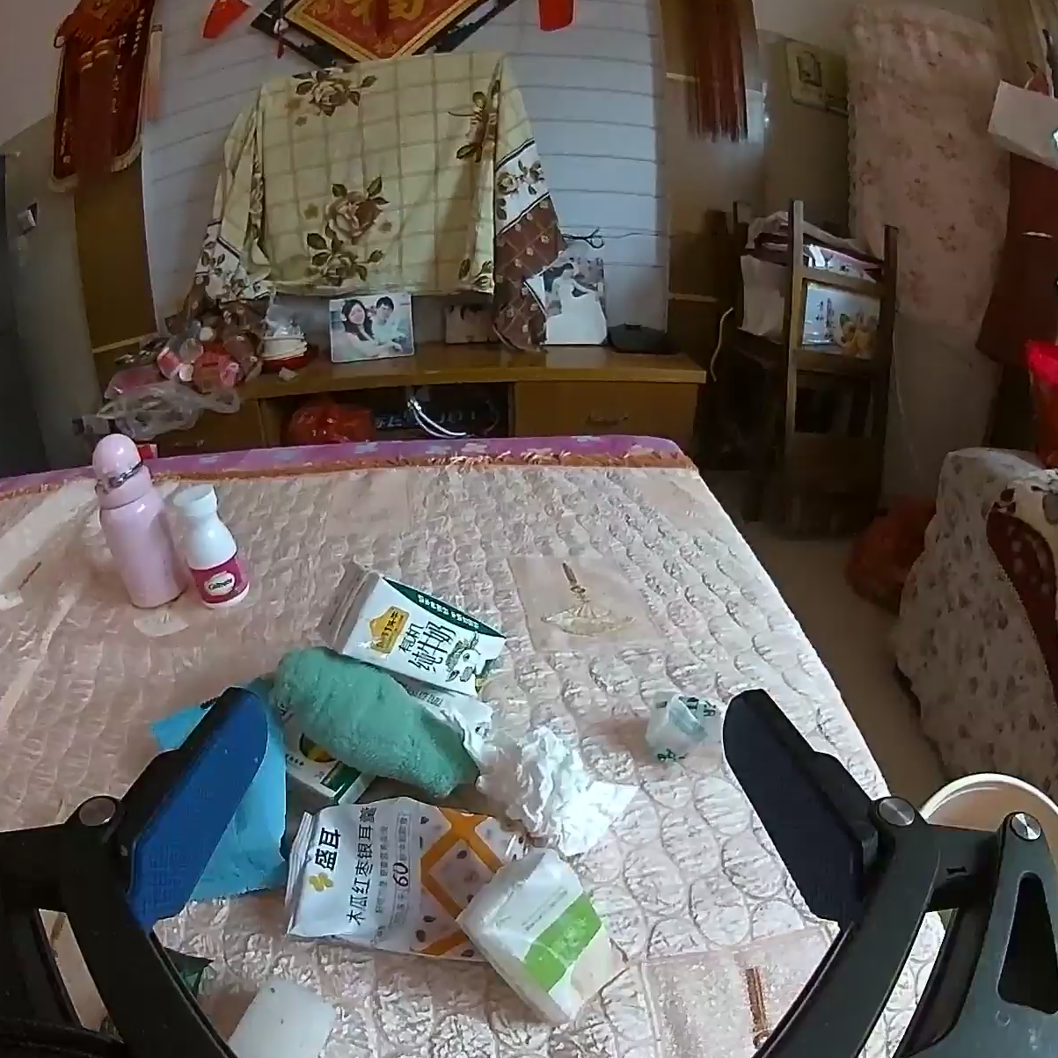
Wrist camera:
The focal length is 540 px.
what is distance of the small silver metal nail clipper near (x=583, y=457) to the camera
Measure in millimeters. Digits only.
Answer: Not visible
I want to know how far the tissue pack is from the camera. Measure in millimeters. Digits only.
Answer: 187
